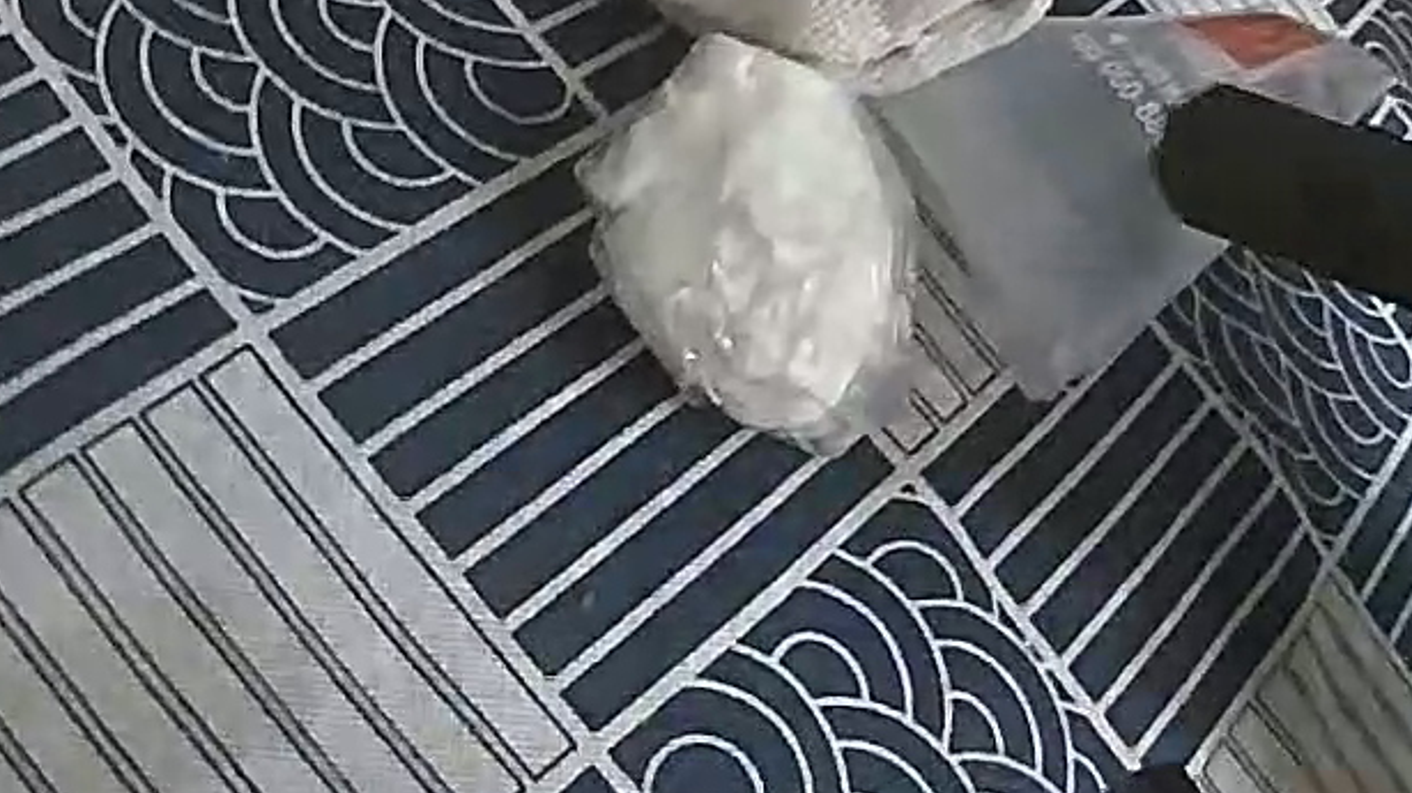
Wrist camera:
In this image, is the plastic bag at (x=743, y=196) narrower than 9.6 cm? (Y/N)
Y
